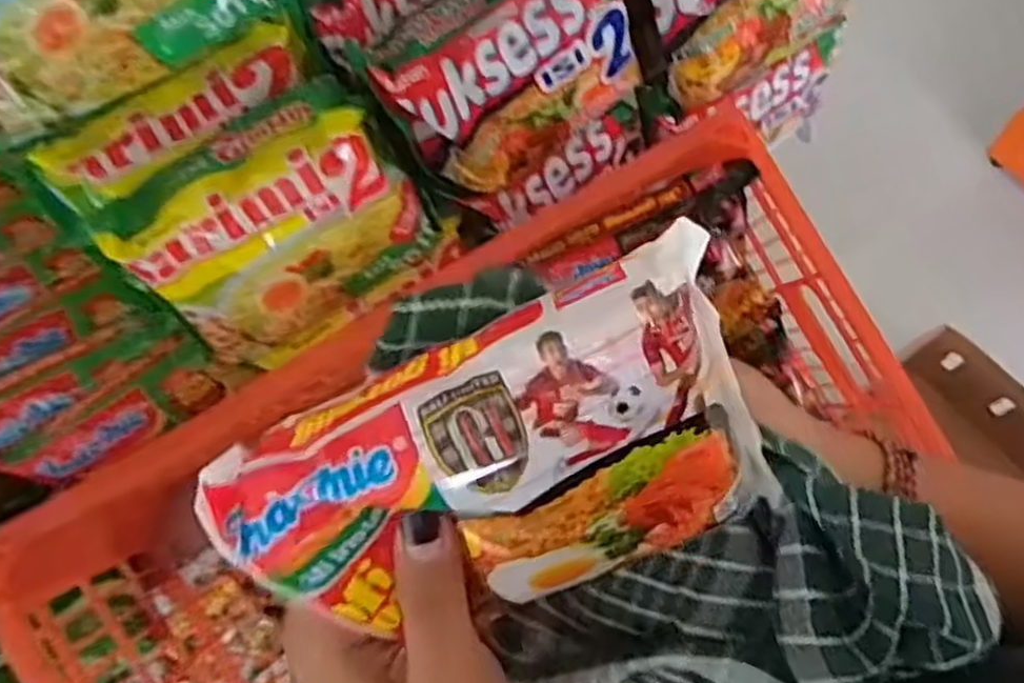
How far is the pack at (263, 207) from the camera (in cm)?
41.7
